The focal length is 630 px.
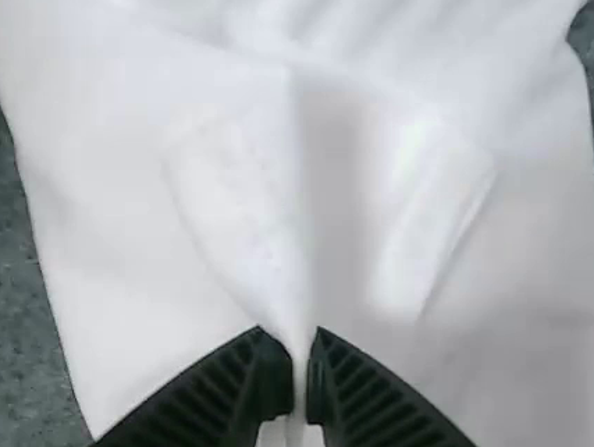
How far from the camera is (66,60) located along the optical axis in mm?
127

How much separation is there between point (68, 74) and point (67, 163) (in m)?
0.018

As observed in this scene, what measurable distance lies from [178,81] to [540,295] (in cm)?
9.4

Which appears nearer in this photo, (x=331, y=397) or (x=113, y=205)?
(x=331, y=397)

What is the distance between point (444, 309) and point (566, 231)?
0.034 meters

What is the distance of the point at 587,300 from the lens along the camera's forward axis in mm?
148

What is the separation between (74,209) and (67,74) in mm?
27

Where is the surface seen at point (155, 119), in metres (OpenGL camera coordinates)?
(-0.029, 0.021, -0.130)

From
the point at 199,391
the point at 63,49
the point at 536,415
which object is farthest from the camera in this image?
the point at 536,415

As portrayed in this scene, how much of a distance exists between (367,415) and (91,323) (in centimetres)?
6.9

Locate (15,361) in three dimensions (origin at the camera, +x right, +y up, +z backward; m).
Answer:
(-0.066, -0.033, -0.153)

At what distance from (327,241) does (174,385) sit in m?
0.046

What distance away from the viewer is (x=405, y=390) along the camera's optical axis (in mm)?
107

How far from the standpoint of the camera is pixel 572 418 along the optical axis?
154 millimetres

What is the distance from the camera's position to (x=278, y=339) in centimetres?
13.0

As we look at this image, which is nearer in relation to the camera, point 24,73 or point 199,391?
point 199,391

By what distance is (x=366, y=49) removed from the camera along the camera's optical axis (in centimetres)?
12.9

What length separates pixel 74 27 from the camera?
0.413 ft

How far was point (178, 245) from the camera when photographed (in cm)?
13.6

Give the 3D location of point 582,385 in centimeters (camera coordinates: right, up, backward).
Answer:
(7.2, -4.1, -15.3)

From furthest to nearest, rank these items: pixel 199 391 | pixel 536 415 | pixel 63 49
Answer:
pixel 536 415, pixel 63 49, pixel 199 391

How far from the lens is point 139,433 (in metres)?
0.096

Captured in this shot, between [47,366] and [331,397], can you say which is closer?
[331,397]
